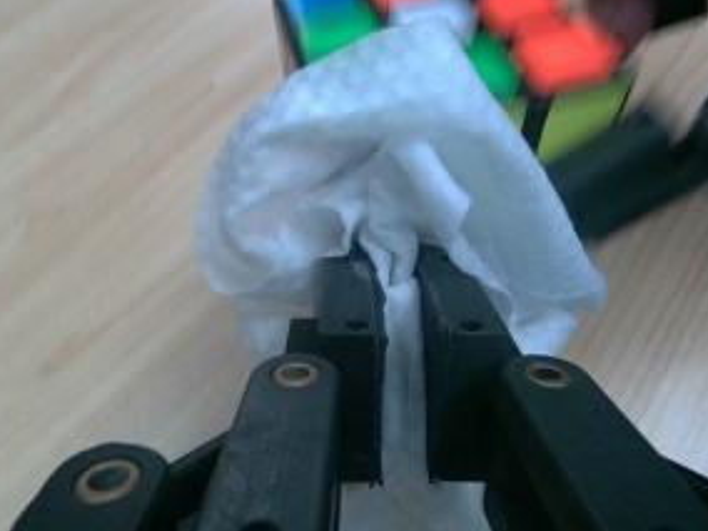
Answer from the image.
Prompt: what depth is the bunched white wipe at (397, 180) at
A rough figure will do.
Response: Approximately 10 cm.

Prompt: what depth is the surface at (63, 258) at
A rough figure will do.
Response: Approximately 21 cm.

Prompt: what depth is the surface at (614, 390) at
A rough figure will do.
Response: Approximately 18 cm.

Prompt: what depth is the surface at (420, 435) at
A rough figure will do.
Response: Approximately 9 cm.

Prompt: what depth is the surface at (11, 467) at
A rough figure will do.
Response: Approximately 17 cm.

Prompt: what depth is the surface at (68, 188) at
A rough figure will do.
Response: Approximately 23 cm.

